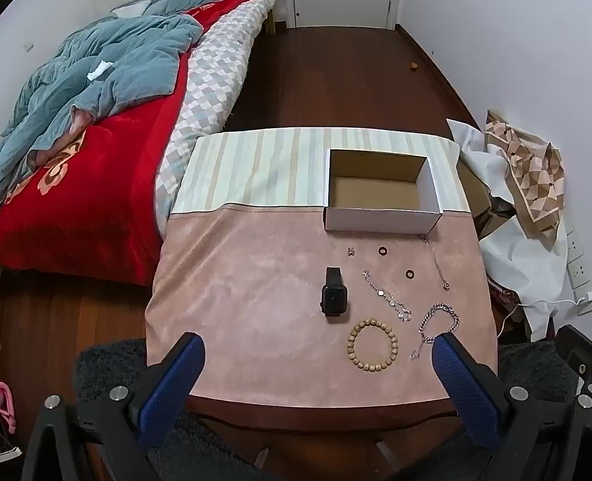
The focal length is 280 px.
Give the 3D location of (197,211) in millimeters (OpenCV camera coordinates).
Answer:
(-185, -55, 495)

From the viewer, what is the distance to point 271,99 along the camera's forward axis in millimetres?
1346

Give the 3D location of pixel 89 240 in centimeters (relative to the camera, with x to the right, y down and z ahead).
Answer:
(-51.3, -0.7, 54.7)

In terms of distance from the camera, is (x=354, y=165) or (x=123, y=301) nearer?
(x=354, y=165)

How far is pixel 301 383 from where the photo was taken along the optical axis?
0.352 m

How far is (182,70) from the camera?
678 millimetres

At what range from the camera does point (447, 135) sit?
3.843 ft

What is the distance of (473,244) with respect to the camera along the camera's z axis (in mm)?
426

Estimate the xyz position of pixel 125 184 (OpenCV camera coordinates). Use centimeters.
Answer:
(-34.7, -11.6, 47.7)

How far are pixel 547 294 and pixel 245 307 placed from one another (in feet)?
2.853

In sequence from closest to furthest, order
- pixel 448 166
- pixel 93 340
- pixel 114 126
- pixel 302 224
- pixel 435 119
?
pixel 302 224, pixel 448 166, pixel 114 126, pixel 93 340, pixel 435 119

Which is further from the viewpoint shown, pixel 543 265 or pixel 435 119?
pixel 435 119

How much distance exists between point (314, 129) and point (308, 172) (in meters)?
0.127

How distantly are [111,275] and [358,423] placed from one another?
0.719 m

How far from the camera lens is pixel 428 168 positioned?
0.428 metres

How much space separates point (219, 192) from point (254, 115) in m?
0.948

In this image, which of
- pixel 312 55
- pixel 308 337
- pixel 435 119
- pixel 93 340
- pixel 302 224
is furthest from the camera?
pixel 312 55

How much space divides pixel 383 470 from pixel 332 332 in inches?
24.82

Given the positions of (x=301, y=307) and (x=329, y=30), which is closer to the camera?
(x=301, y=307)

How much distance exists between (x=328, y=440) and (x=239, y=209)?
690 millimetres

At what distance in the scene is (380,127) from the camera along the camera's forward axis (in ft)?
3.933

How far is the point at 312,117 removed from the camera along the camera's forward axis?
4.101ft

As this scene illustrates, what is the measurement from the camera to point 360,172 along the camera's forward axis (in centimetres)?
48.9
